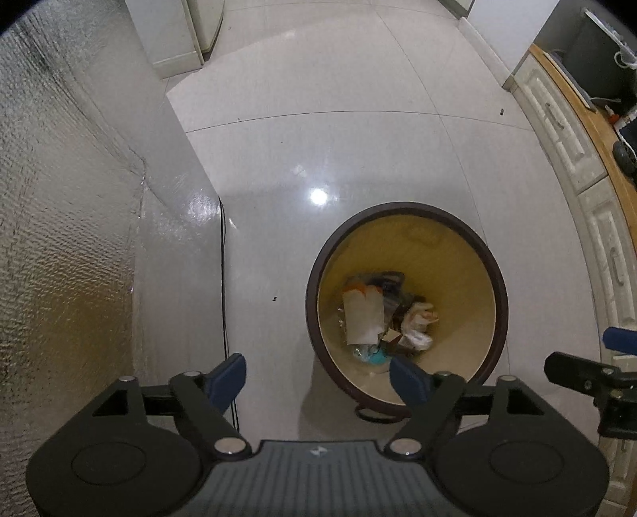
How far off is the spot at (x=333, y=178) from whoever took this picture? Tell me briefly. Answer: Seen from the camera, the spot at (x=333, y=178) lies at a depth of 62.3 cm.
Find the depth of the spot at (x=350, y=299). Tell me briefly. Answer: Relative to the camera, the spot at (x=350, y=299) sits at a depth of 51.2 cm.
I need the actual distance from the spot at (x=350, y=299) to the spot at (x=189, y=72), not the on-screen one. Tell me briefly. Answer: The spot at (x=350, y=299) and the spot at (x=189, y=72) sit about 86.0 cm from each other.
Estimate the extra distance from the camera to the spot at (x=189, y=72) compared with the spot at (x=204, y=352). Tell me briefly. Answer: Measured from the camera, the spot at (x=189, y=72) sits behind the spot at (x=204, y=352) by 29.5 cm.
